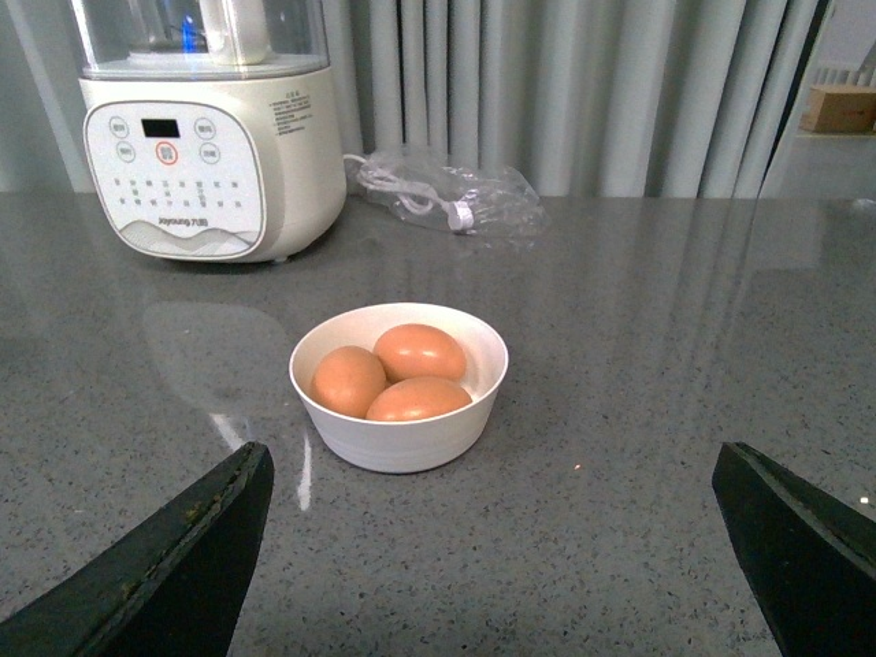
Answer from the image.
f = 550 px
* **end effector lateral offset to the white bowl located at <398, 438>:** 27 mm left.
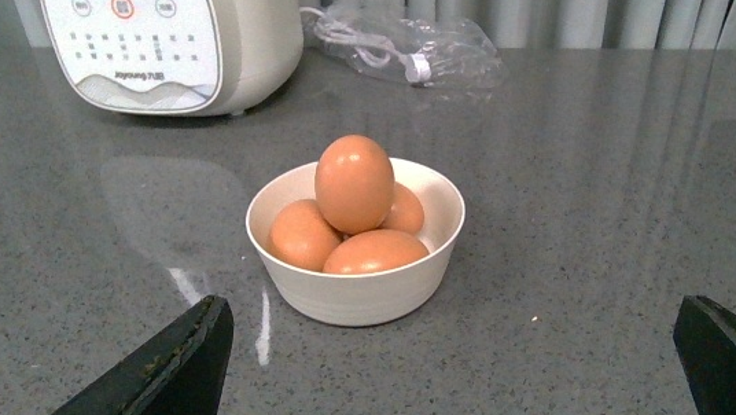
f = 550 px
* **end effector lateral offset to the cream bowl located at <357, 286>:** 28 mm left.
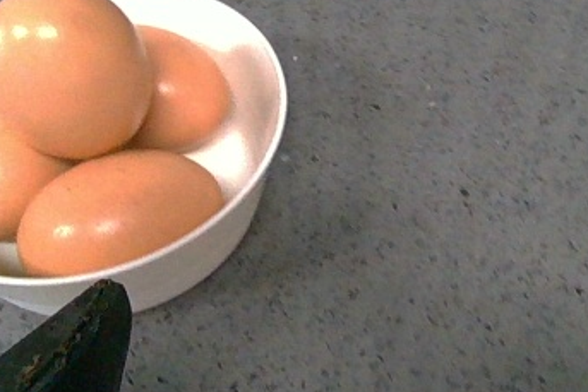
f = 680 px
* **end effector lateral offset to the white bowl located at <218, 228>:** 39 mm left.
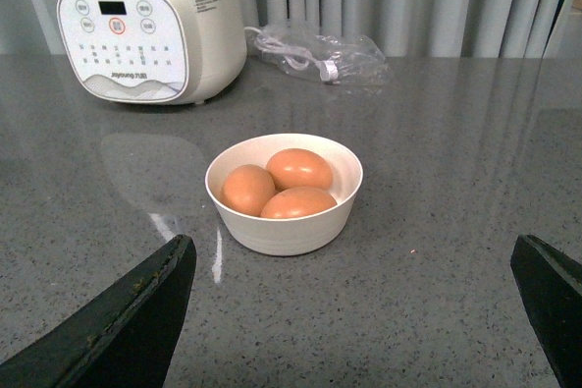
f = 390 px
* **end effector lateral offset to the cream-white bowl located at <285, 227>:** 28 mm left.
